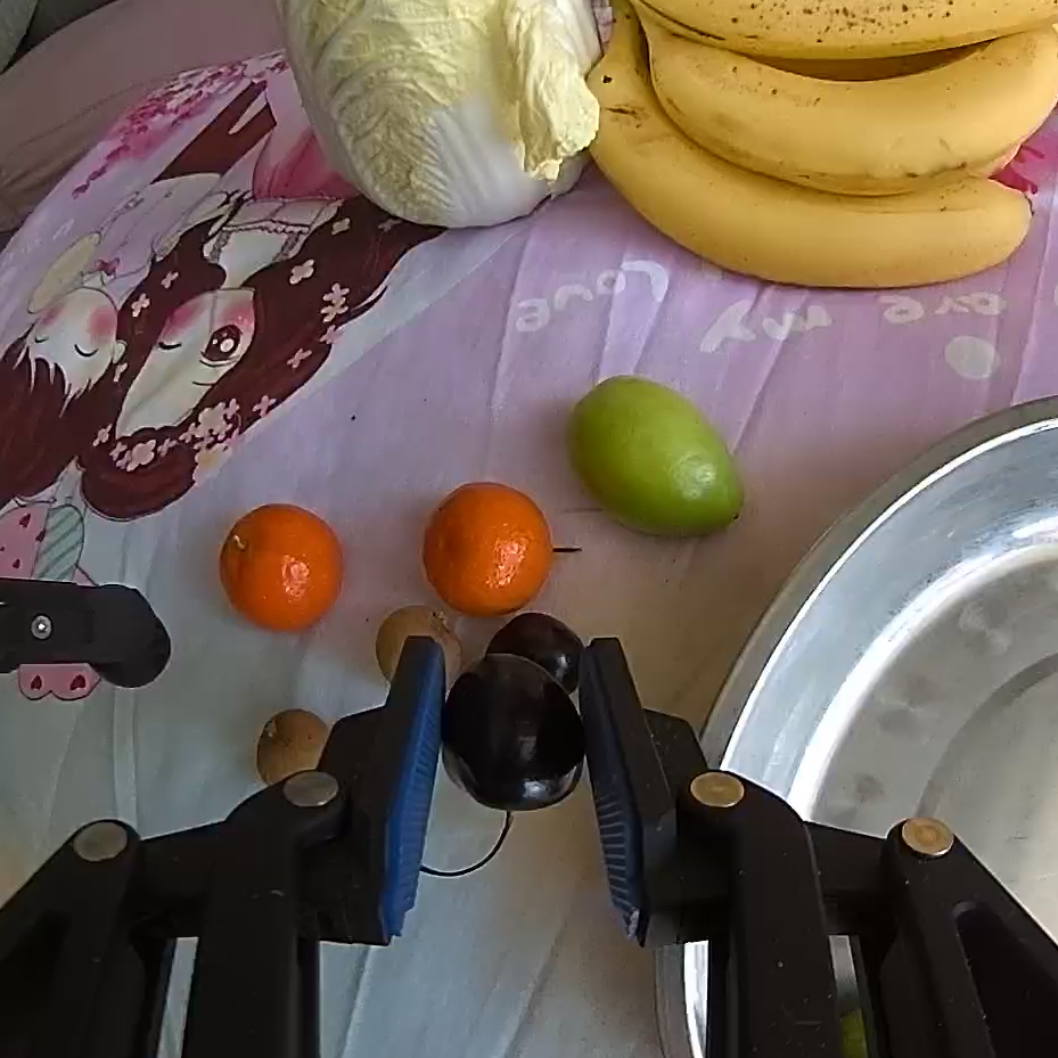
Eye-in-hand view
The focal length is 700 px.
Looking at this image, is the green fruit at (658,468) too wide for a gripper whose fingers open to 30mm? Yep.
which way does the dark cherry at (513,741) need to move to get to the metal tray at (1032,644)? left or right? Right.
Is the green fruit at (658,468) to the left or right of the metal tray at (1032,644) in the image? Left.
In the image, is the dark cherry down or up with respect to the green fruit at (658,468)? Down.
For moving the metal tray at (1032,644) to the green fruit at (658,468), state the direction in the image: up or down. Up.
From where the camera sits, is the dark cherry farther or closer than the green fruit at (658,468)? Closer.
